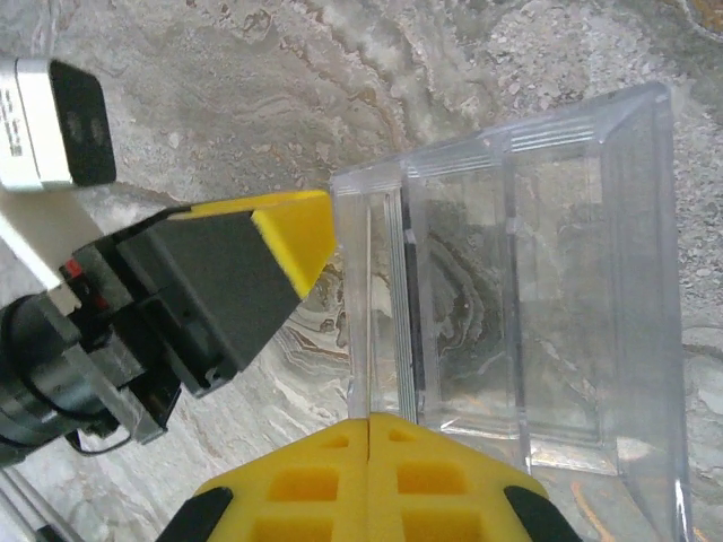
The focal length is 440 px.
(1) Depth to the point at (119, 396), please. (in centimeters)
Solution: 14.2 centimeters
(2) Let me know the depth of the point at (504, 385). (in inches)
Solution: 6.8 inches
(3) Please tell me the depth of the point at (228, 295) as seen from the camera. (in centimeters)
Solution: 15.1 centimeters
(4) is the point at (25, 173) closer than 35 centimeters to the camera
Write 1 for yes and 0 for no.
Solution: 1
